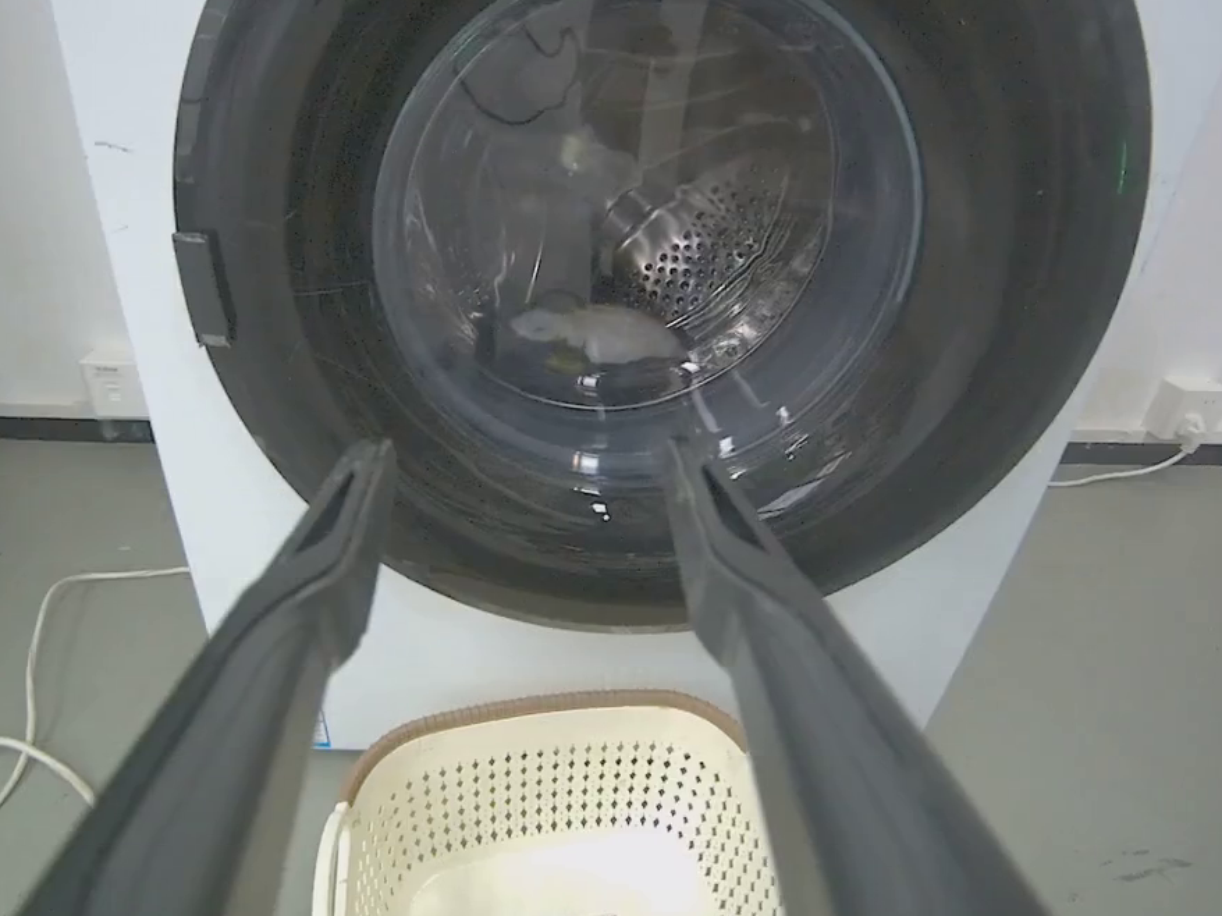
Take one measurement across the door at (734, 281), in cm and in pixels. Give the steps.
True size ≈ 48.9 cm
Edges: (181, 281), (1125, 281)
Apparent size = 1125 − 181 = 944 px
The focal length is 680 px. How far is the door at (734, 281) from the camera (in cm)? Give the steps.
Depth = focal length × true size / apparent size = 680 × 48.9 / 944 = 35.2 cm
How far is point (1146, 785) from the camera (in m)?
0.623
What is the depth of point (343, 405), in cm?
40.7
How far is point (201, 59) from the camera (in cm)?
31.9
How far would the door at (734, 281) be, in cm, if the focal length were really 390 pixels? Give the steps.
Depth = focal length × true size / apparent size = 390 × 48.9 / 944 = 20.2 cm
